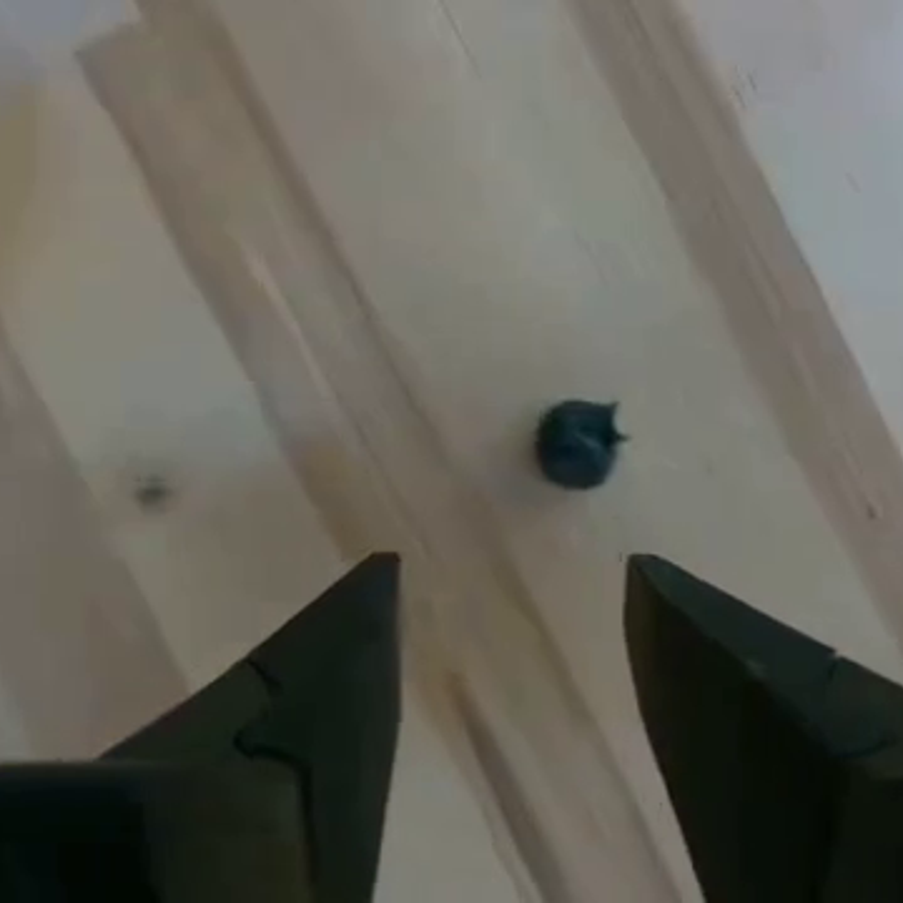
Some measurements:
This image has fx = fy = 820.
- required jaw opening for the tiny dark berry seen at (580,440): 0.015 m.
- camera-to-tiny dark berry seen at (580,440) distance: 0.147 m.
